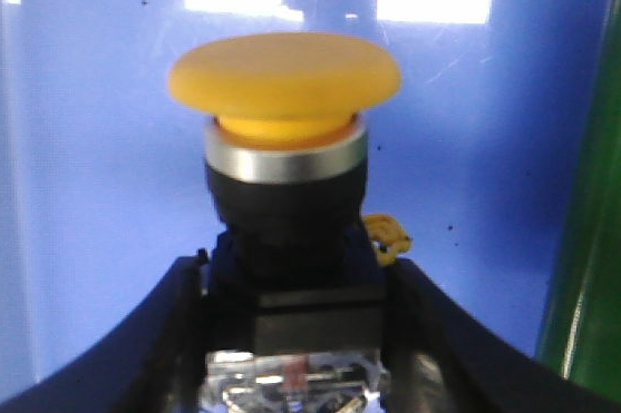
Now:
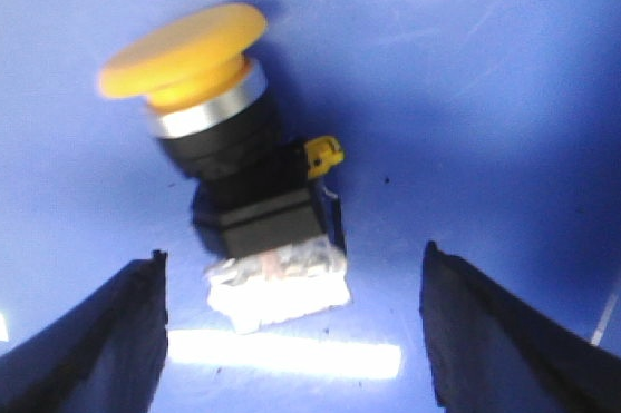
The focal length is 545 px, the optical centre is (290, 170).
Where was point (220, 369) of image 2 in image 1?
hidden
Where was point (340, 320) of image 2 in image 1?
hidden
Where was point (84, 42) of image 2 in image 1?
[168, 44]
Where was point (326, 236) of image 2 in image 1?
moved
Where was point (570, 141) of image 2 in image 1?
[522, 121]
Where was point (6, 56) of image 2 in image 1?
[112, 54]
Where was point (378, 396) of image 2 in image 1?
hidden
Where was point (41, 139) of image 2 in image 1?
[130, 117]
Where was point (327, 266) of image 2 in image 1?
moved
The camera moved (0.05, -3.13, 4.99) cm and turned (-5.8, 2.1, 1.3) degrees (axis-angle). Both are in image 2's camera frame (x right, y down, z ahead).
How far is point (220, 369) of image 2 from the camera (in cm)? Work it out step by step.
Match in image 1: hidden, so can't triangulate
Depth ≈ 19.2 cm
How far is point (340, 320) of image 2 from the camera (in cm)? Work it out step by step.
Match in image 1: hidden, so can't triangulate
Depth ≈ 17.8 cm
